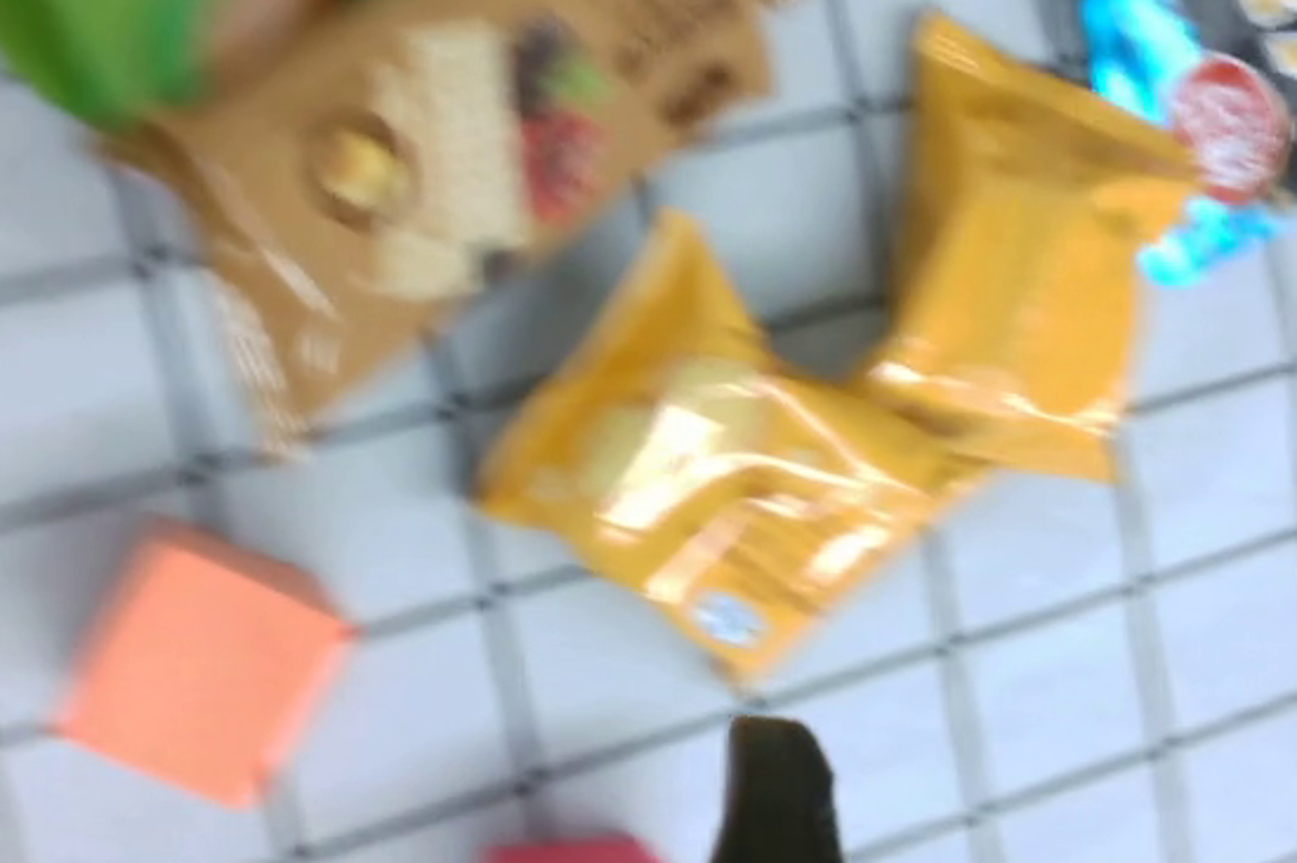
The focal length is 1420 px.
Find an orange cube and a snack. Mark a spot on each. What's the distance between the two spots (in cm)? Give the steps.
Orange cube: at (215, 644), depth ≈ 24.6 cm
Snack: at (1045, 185), depth ≈ 28.3 cm
Gap across the image ≈ 17.7 cm
Depth gap = 28.3 - 24.6 = 3.7 cm
Distance = √(gap across the image² + depth gap²) = √(17.7² + 3.7²) = 18.1 cm
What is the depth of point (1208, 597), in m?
0.351
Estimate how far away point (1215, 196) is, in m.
0.321
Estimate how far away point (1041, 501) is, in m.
0.334
